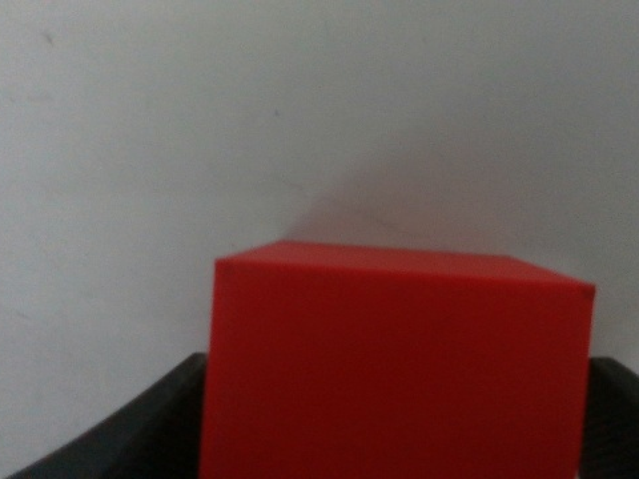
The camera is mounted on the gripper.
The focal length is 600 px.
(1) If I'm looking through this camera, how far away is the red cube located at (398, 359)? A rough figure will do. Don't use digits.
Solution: Nine centimetres.
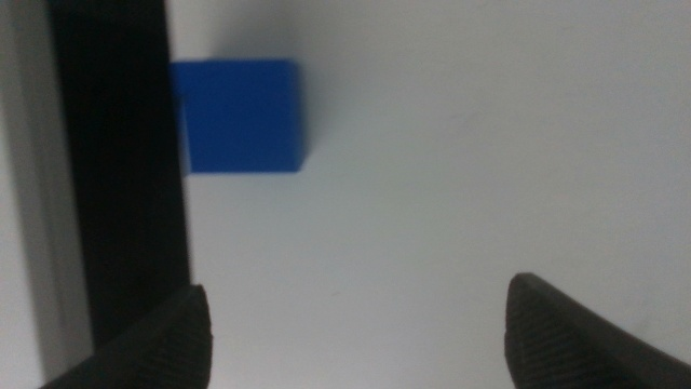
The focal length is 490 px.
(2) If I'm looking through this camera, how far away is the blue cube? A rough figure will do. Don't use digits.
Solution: Twenty-one centimetres.
